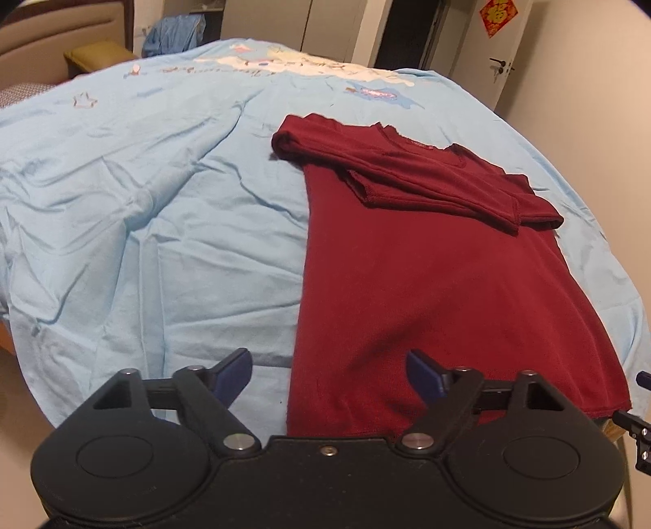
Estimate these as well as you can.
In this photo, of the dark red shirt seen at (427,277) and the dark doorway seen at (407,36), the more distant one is the dark doorway.
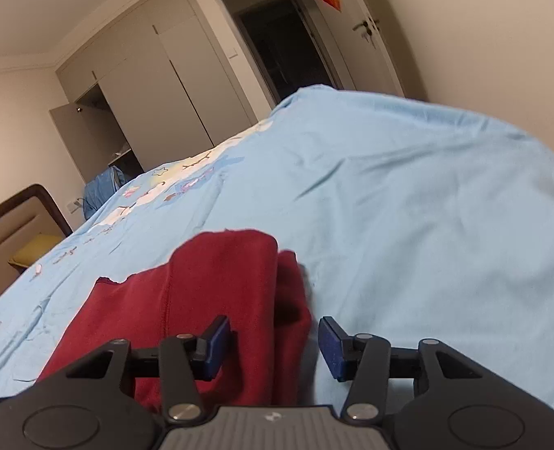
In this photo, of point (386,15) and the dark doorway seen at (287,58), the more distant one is the dark doorway seen at (287,58).
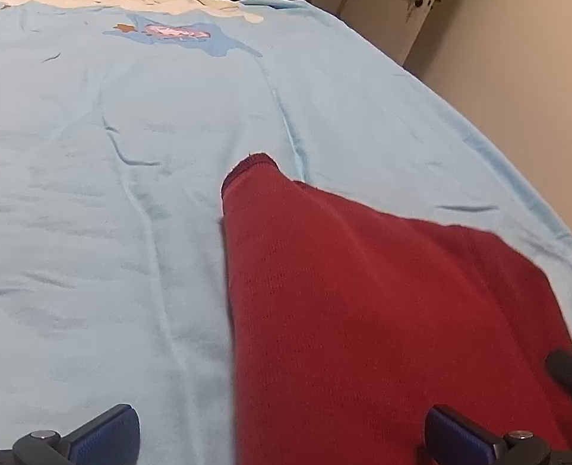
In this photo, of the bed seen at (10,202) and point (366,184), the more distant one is point (366,184).
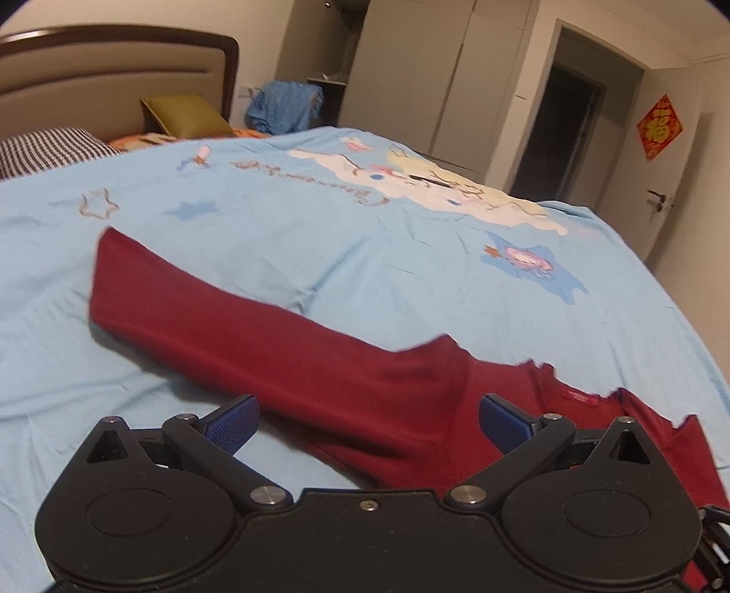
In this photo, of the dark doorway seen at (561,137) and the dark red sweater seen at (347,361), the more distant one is the dark doorway.
